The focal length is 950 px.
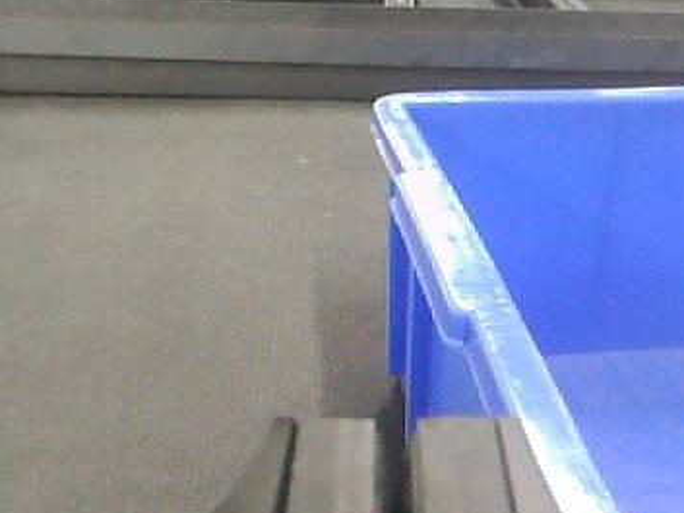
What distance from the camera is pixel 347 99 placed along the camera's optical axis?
1.007m

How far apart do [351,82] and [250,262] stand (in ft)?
1.201

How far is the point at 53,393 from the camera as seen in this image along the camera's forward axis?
55.1cm

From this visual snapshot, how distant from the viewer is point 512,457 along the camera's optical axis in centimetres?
10.1

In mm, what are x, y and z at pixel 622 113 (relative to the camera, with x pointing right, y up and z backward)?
(158, 81, -533)

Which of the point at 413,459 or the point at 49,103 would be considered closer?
the point at 413,459

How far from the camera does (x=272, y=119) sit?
95.0 centimetres

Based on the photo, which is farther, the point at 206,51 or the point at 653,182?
the point at 206,51

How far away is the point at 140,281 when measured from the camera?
666mm

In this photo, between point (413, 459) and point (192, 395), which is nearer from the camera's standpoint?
point (413, 459)

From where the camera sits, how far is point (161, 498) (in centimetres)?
48.0

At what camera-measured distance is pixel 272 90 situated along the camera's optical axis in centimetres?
100.2

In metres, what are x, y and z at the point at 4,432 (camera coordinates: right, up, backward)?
(-0.178, -0.092, -0.522)

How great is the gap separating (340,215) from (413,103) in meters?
0.258

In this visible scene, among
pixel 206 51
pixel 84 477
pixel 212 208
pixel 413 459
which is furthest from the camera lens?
pixel 206 51

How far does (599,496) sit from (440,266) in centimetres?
12.4

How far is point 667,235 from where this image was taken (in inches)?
22.34

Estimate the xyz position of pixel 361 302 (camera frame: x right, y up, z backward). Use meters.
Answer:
(0.013, -0.031, -0.650)

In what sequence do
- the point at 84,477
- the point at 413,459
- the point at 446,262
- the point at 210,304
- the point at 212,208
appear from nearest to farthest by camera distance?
1. the point at 413,459
2. the point at 446,262
3. the point at 84,477
4. the point at 210,304
5. the point at 212,208

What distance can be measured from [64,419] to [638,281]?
0.341 m

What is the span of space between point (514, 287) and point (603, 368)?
77 millimetres

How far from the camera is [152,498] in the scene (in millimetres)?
480

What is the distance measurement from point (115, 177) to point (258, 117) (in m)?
0.188
